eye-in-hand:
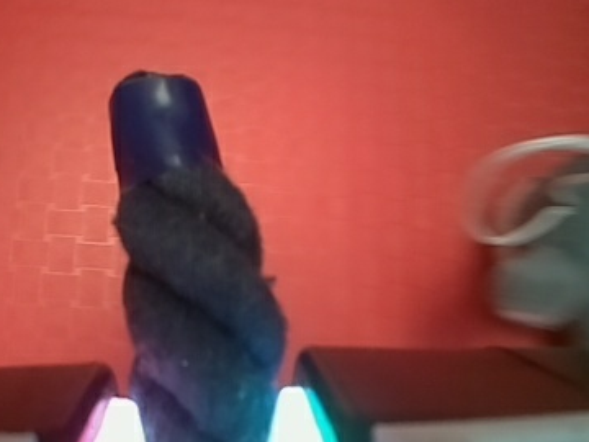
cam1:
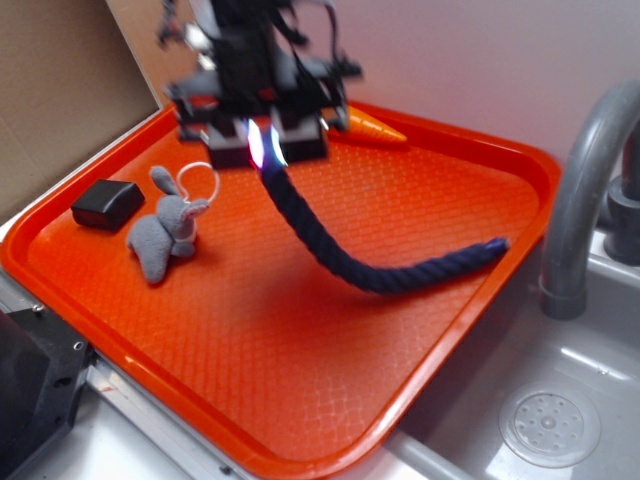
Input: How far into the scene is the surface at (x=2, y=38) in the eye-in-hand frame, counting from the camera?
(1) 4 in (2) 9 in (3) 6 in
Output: 3
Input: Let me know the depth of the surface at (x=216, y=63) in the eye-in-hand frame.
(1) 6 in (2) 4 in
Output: 1
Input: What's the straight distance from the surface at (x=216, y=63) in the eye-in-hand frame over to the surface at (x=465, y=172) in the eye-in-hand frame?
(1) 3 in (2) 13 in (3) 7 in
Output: 1
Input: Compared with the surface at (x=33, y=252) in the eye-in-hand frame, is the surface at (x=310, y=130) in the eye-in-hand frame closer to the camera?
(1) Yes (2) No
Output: 2
